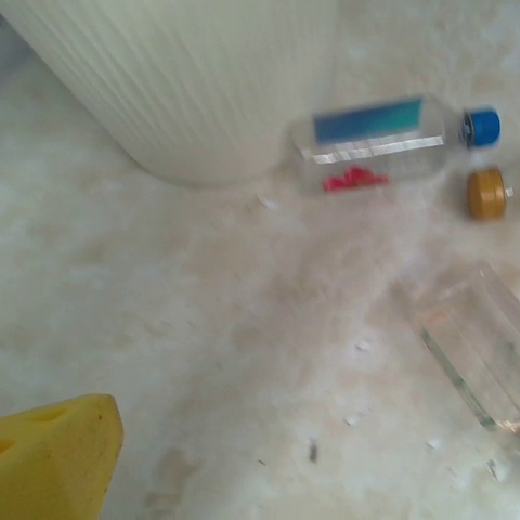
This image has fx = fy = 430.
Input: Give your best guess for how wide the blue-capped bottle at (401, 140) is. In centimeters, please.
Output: ~6.0cm
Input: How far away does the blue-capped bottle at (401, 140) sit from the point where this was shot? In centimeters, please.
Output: ~32.3cm
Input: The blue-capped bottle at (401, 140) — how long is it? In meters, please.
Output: ~0.160m
